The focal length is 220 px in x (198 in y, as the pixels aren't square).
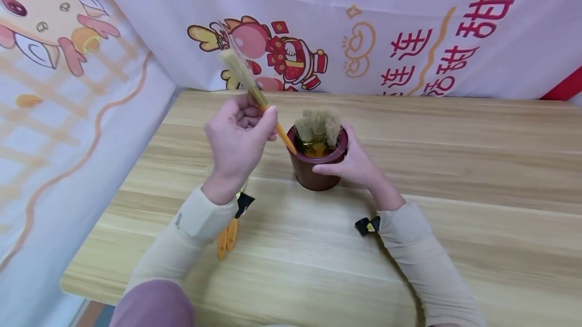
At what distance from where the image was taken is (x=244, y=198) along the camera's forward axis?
34.8cm

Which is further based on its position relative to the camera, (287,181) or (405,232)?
(287,181)

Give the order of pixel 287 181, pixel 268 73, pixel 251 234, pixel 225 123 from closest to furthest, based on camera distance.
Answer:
pixel 225 123
pixel 251 234
pixel 287 181
pixel 268 73

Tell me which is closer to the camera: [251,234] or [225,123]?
[225,123]

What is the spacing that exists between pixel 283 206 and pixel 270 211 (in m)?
0.03

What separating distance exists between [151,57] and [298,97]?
15.82 inches

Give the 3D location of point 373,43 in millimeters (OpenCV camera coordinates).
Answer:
(156, -267, 438)

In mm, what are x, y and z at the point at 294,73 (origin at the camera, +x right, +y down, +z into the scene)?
(-3, -265, 583)

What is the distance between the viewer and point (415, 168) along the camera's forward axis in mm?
460

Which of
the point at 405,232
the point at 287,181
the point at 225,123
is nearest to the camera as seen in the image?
the point at 225,123

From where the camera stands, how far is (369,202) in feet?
1.42

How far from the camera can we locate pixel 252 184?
0.48m

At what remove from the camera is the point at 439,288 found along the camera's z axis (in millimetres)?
291

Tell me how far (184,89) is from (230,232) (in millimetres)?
518

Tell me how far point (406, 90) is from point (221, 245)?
1.897ft

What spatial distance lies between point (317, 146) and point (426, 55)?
32.9cm

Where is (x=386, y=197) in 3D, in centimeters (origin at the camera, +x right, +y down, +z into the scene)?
(13.8, 5.8, 33.4)

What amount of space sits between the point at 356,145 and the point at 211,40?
1.577ft

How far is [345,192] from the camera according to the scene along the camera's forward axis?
44.7 cm

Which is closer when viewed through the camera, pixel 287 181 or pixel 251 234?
pixel 251 234

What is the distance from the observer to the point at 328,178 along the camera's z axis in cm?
43.5

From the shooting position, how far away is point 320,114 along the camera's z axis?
1.059 feet

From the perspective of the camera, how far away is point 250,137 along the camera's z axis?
0.818 ft
